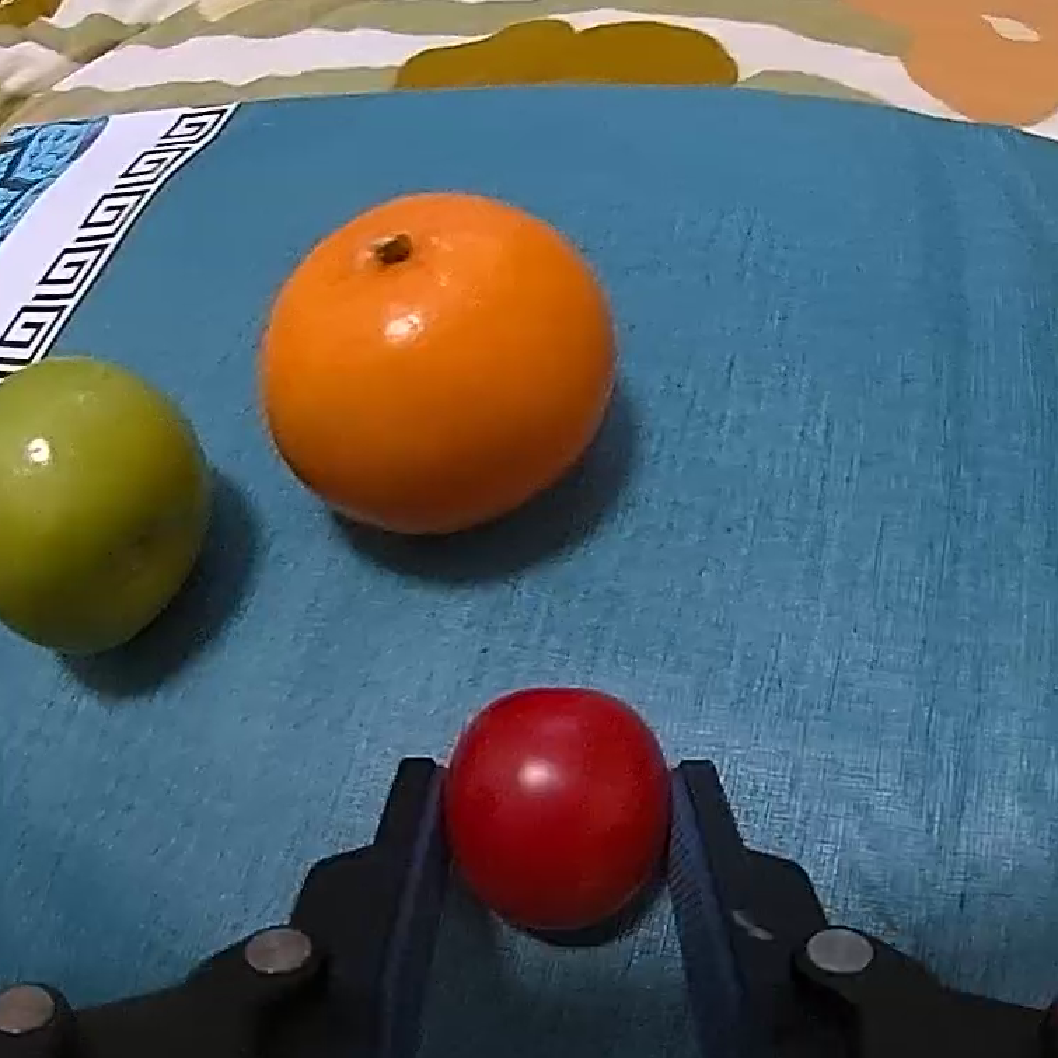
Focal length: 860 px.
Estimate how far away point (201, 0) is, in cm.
71.4
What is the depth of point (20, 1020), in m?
0.061
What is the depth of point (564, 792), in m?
0.105
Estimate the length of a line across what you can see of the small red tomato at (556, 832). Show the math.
Physical size ≈ 3.3 cm
Edge pixels: (556, 688), (556, 931)
Apparent size = 931 − 688 = 243 px
